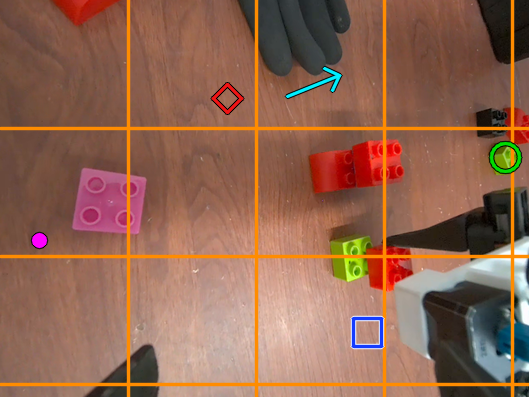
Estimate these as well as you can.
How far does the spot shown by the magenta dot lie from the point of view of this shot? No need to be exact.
178 mm.
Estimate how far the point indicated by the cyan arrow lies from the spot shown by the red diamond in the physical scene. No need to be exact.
116 mm.
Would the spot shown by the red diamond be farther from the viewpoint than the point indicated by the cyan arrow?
No.
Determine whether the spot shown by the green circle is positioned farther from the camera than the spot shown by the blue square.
Yes.
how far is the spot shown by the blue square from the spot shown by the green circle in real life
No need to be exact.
298 mm.
